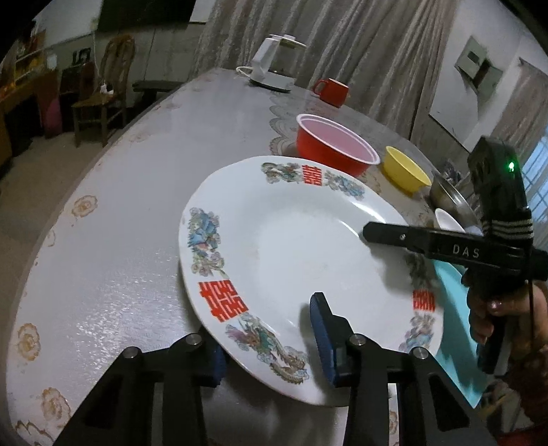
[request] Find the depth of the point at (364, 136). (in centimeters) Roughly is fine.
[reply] 52
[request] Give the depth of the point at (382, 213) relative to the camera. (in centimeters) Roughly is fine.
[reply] 19
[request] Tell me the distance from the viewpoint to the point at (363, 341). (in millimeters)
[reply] 73
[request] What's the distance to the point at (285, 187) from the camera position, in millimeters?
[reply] 183
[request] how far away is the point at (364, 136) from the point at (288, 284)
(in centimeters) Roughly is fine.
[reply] 53
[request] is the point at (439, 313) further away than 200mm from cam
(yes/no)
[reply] No.
